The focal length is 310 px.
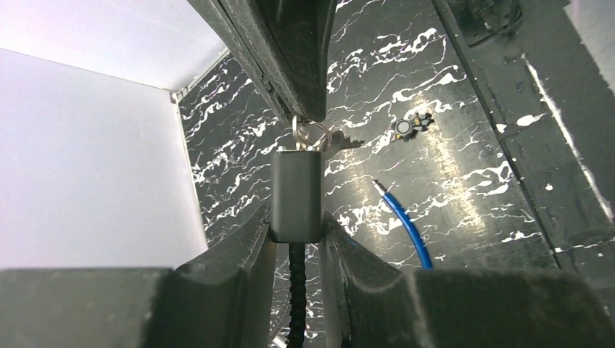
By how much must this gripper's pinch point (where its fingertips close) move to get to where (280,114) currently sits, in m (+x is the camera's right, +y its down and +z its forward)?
(-0.006, -0.041, -0.031)

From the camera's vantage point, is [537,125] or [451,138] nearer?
[537,125]

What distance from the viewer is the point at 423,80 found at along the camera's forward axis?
49.1 cm

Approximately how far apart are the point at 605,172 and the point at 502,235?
5.21 inches

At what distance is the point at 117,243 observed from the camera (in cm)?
69.8

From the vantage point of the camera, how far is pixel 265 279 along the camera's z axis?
10.5 cm

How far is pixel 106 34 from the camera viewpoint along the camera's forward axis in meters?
0.709

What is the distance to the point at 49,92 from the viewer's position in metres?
0.711

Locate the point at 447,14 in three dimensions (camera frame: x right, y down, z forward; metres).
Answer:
(0.221, -0.246, 0.470)

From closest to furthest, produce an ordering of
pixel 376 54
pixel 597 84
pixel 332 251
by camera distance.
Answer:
pixel 332 251
pixel 597 84
pixel 376 54

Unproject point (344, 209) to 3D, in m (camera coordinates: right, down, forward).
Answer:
(0.079, 0.060, 0.577)

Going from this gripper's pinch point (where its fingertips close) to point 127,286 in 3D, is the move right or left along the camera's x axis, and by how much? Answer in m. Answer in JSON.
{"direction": "left", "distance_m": 0.016}

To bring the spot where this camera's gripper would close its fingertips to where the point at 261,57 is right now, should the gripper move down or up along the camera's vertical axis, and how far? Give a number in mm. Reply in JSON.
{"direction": "up", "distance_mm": 59}

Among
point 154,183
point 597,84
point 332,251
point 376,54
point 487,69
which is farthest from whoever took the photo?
point 154,183

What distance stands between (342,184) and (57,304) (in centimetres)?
55.7

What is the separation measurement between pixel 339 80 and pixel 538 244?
0.404 metres

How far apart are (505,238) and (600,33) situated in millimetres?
269

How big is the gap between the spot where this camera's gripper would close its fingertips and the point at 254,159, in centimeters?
59.1

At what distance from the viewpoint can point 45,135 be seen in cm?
67.4

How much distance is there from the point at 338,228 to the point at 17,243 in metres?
0.719

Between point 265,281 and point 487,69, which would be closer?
point 265,281

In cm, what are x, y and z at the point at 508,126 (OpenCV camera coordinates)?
(28.1, -6.9, 42.2)

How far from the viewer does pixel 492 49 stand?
434mm

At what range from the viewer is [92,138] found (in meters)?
0.745

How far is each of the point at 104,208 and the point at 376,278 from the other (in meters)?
0.790

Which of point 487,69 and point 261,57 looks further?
point 487,69

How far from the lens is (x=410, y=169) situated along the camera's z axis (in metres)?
0.502
